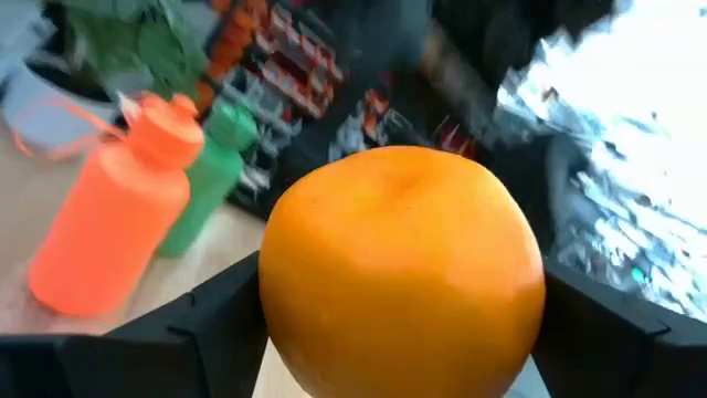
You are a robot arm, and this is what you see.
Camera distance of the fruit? 6.9 cm
